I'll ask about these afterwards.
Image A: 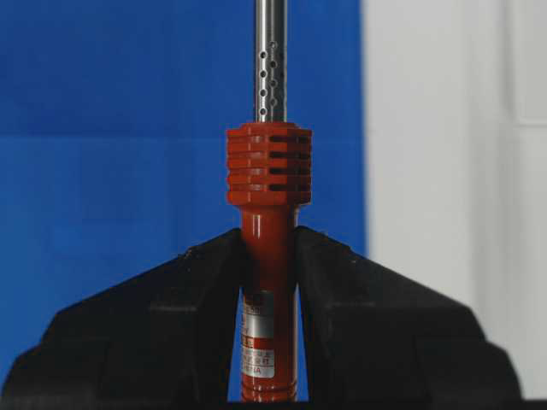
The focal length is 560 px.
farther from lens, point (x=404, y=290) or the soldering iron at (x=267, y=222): soldering iron at (x=267, y=222)
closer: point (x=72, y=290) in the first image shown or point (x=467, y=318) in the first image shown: point (x=467, y=318) in the first image shown
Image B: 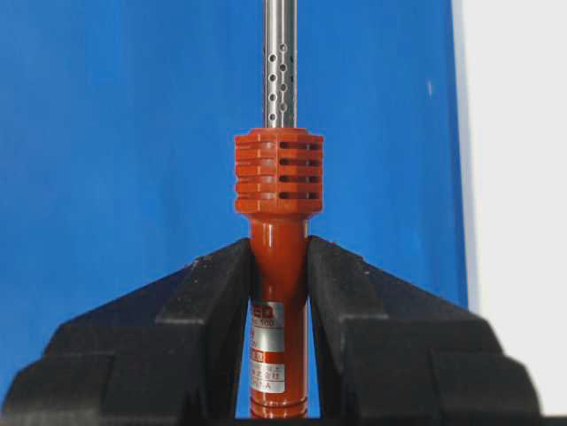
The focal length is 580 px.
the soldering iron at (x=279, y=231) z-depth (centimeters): 14.8
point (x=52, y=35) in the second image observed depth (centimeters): 28.0
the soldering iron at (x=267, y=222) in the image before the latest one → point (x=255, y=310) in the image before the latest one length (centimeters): 2.4
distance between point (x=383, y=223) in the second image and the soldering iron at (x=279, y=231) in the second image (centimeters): 15.0
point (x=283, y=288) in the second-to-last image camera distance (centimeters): 15.0
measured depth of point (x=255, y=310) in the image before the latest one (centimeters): 14.9
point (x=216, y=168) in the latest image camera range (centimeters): 28.4
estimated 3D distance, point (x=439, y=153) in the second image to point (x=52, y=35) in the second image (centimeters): 19.9
